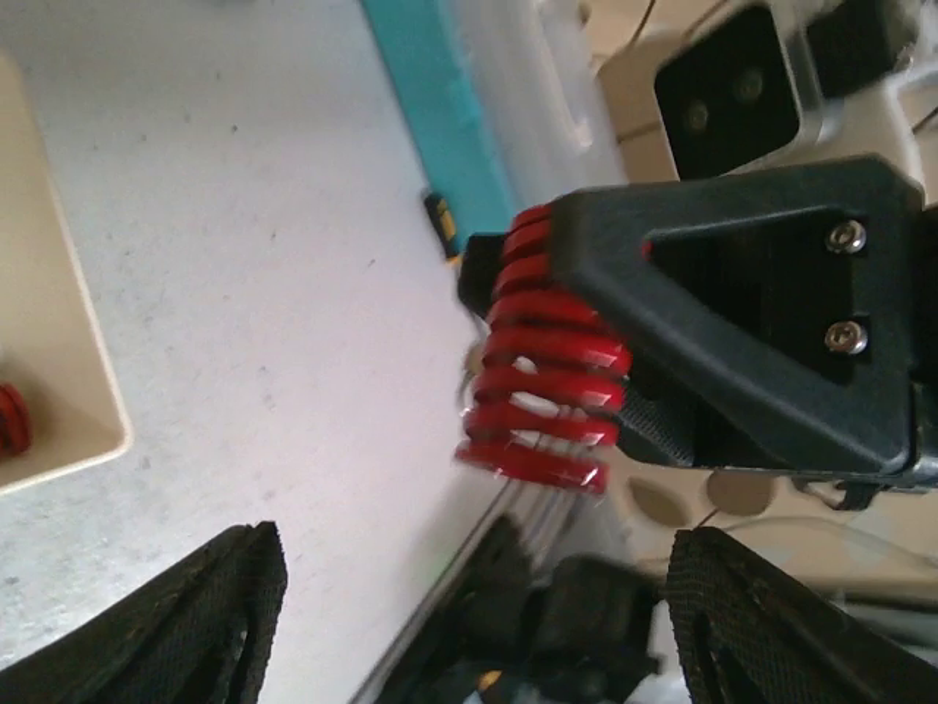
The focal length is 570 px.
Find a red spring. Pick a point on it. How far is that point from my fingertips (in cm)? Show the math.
Where the fingertips would meet: pixel (482, 560), depth ≈ 9.5 cm
Red spring: pixel (535, 426), depth ≈ 8.9 cm
Forward = object depth - fingertip depth = 8.9 - 9.5 = -0.6 cm
Right of the fingertips ≈ 0.8 cm
Down from the fingertips ≈ -2.3 cm
Straight-line distance = √(forward² + right² + down²) = √((-0.6)² + 0.8² + (-2.3)²) = 2.5 cm
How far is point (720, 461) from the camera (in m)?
0.13
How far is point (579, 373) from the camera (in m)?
0.09
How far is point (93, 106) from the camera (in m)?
0.28
